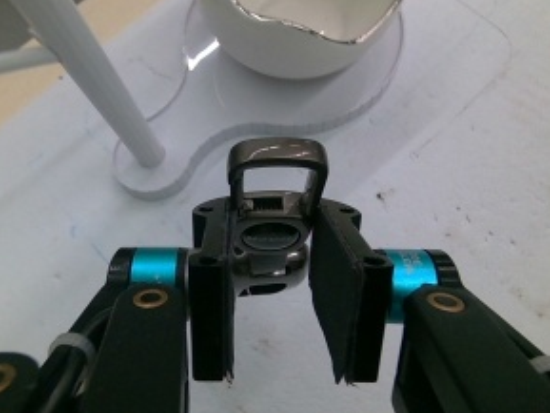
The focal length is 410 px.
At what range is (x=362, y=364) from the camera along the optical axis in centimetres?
8.4

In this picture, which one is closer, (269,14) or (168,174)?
(168,174)

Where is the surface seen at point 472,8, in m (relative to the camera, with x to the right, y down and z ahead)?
(0.156, -0.158, 0.346)

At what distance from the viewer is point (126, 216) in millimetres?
284

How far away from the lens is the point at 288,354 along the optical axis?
0.841ft

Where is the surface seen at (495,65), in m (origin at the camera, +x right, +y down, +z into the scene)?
(0.164, -0.106, 0.328)

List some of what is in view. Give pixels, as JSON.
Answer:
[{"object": "dark metal clip", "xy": [276, 208]}]

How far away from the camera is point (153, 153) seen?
27.0 centimetres

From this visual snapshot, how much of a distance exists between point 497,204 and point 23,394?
30.3cm

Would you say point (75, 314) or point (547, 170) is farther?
point (547, 170)

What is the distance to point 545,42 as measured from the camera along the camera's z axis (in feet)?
1.101

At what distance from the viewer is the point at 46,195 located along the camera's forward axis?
0.289m

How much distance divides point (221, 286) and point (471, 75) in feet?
1.025

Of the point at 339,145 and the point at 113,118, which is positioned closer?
the point at 113,118

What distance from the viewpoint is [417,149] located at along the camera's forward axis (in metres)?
0.304

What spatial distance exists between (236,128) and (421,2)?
0.188 meters

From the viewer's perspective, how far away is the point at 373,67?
31.0 centimetres

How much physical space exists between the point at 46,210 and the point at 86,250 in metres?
0.046
